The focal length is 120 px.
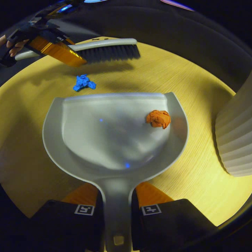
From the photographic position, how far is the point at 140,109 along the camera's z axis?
16.5 centimetres

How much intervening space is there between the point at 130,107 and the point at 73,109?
0.307 feet

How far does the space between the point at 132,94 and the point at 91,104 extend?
0.218ft

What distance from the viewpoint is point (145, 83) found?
210 millimetres

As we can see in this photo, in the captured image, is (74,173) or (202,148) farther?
(202,148)

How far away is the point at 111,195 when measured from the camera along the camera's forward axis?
0.290 feet

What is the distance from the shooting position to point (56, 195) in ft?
0.349

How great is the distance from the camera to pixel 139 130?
154mm

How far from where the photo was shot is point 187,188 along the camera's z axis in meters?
0.116

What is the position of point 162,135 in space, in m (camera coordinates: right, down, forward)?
(0.051, 0.015, 0.149)

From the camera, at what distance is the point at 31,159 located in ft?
0.426

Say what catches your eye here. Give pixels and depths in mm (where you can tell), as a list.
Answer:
- orange ball (159, 119): 153 mm
- broom (102, 50)
- blue scrap (84, 83): 199 mm
- dustpan (112, 139): 149 mm

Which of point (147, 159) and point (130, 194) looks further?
point (147, 159)

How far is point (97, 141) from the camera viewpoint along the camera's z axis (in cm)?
14.8

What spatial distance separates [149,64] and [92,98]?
7.69 inches

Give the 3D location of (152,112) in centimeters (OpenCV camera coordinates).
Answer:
(3.8, -2.3, 15.9)

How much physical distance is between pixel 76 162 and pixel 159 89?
0.665 feet

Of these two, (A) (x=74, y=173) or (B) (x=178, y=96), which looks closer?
(A) (x=74, y=173)
